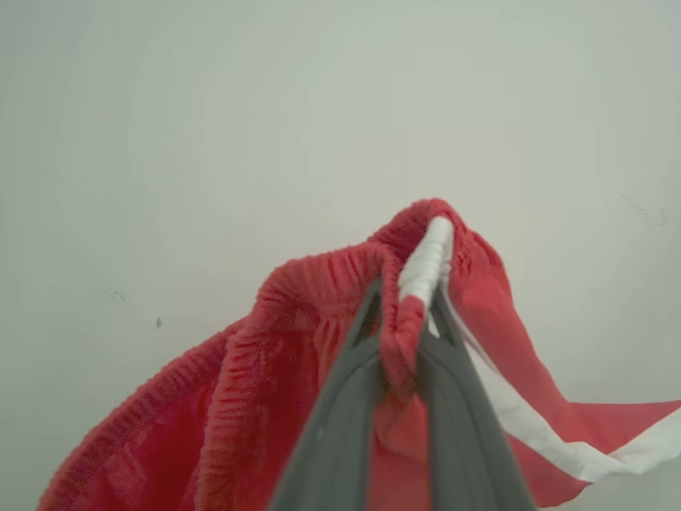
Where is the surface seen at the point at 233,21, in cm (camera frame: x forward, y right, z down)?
(24.2, -6.4, -14.0)

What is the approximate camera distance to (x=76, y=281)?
11.28 inches

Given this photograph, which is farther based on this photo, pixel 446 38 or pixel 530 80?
pixel 530 80

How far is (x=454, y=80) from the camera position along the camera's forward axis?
0.920ft

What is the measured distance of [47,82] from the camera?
0.782 ft

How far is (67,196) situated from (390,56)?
22.5cm

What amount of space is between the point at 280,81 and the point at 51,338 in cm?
23.7

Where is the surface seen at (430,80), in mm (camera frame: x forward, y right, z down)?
(276, 65, -126)

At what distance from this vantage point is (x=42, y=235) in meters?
0.271

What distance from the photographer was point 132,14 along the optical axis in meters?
0.232

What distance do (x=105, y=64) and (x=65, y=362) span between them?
208 millimetres

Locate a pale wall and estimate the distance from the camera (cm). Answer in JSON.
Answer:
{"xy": [121, 130], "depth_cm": 25.5}

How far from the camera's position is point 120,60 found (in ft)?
0.789

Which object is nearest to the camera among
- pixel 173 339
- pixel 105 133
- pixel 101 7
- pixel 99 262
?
pixel 101 7

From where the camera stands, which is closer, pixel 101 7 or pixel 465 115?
pixel 101 7

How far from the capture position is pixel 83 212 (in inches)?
10.64

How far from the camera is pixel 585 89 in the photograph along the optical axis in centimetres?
33.3

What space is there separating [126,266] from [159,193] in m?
0.057
